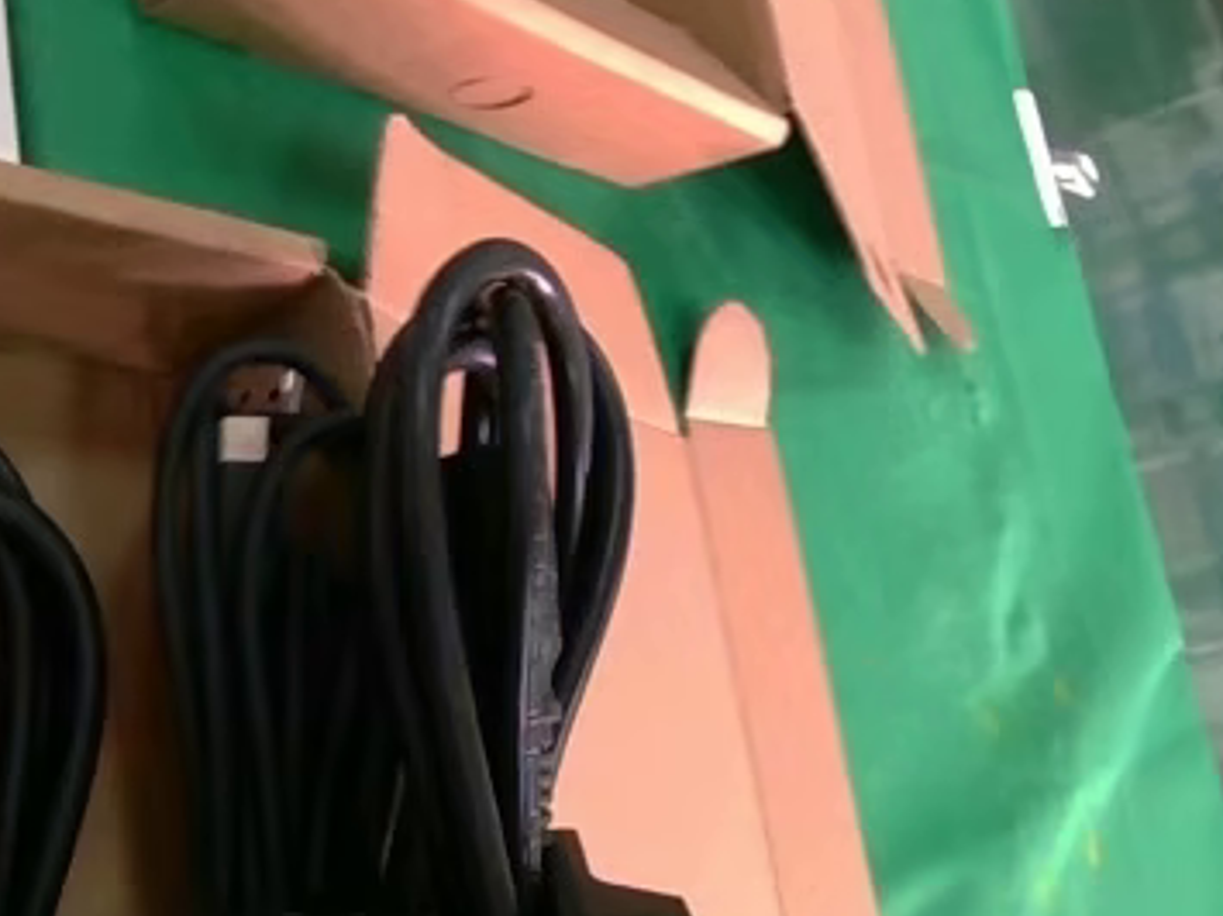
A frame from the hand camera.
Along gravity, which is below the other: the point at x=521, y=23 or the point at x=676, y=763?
the point at x=676, y=763

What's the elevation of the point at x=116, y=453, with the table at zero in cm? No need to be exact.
0 centimeters

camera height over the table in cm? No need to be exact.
21 centimeters

